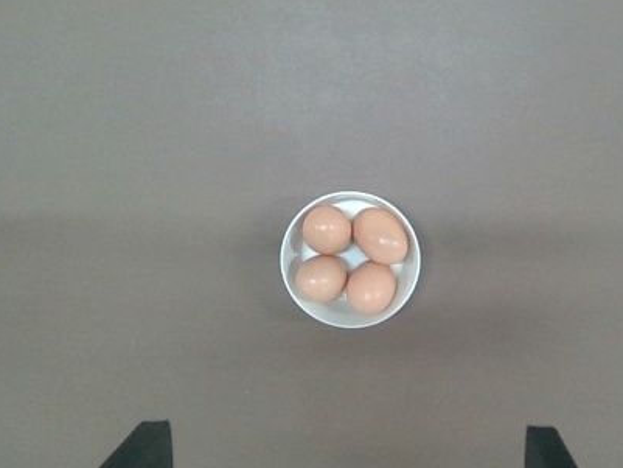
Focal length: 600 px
Input: which way to nudge the arm for the bowl at (x=351, y=258), left or right
(1) left
(2) right
Output: 1
Input: What's the depth to the bowl at (x=351, y=258)?
(1) 54.5cm
(2) 24.8cm
(3) 11.3cm
(4) 5.1cm
Output: 1
